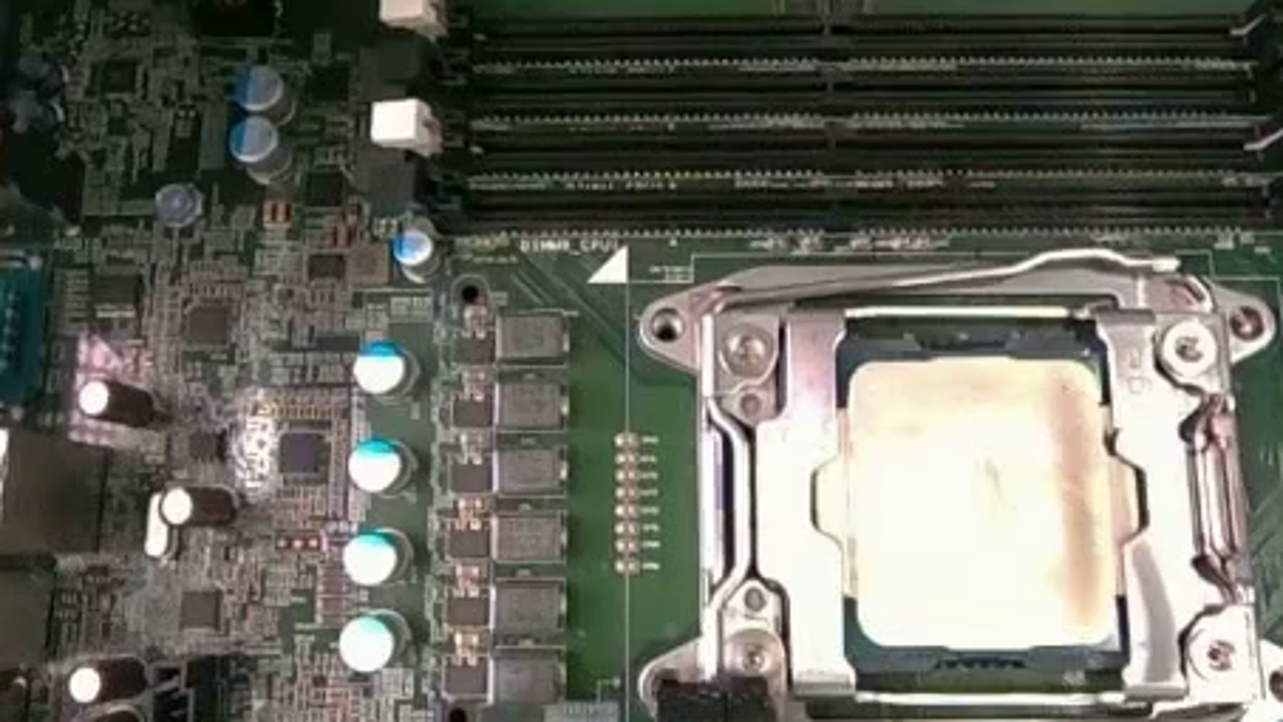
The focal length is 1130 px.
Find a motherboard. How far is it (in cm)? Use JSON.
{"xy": [400, 270], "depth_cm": 18.5}
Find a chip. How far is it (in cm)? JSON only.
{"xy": [531, 338], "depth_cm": 17.6}
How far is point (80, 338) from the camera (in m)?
0.183
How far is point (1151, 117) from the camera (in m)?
0.187
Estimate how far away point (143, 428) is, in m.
0.180
